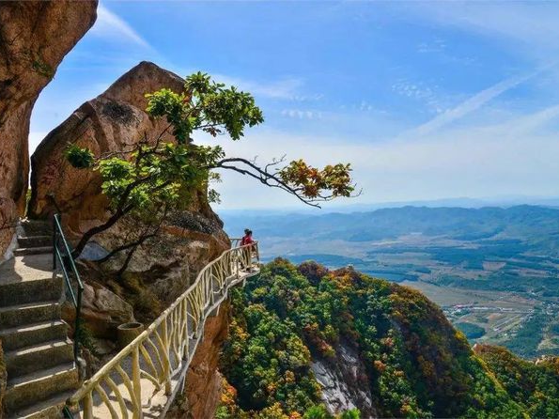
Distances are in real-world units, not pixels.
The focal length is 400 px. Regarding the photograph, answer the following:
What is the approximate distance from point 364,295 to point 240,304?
2231cm

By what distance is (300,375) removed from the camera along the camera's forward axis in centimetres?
3743

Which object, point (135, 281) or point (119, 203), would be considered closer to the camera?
point (119, 203)

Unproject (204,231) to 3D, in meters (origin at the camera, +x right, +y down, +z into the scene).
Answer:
(-3.15, 0.93, 16.92)

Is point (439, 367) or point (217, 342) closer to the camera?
point (217, 342)

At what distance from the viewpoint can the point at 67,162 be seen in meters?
13.7

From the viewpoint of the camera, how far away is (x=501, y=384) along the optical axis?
47.7 m

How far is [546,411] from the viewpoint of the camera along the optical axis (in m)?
45.4

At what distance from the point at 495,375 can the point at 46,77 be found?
56.5 m

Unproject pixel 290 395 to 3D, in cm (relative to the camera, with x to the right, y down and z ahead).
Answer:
(99, 1618, 3509)

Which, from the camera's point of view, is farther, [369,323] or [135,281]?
[369,323]

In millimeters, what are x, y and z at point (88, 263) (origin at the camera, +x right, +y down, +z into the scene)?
(-5569, 1578, 11778)

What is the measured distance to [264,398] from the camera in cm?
3372

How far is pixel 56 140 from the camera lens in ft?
46.3

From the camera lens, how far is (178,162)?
8883mm

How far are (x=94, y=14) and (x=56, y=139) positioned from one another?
4.99 meters

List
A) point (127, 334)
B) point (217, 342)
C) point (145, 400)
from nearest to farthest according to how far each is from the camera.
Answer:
point (145, 400) → point (127, 334) → point (217, 342)

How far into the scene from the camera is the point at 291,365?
122ft

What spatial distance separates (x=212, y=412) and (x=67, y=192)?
35.3 ft

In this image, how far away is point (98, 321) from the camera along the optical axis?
31.7 ft

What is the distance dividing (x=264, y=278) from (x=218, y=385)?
33645 millimetres

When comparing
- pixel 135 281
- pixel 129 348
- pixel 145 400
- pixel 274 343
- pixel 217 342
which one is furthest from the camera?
pixel 274 343

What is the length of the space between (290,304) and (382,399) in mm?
13961
